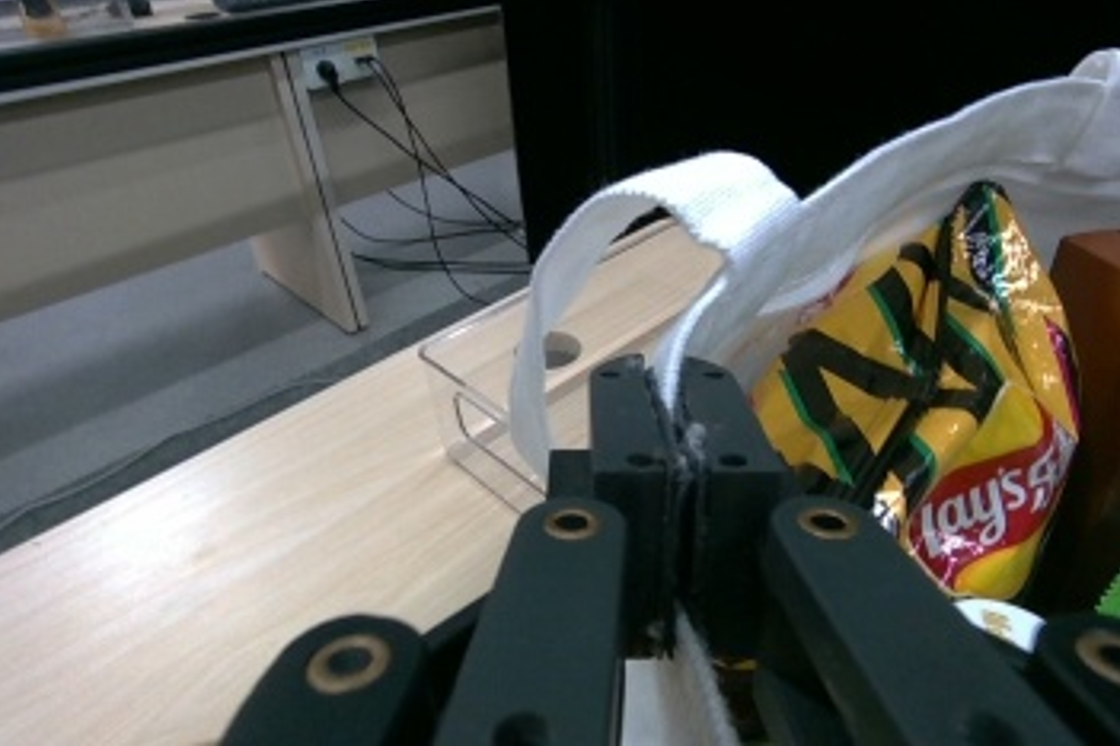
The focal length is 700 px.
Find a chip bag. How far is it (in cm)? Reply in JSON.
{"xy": [942, 412], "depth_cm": 18.9}
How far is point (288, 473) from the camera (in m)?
0.414
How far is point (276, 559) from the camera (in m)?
0.362
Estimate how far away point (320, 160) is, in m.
1.509
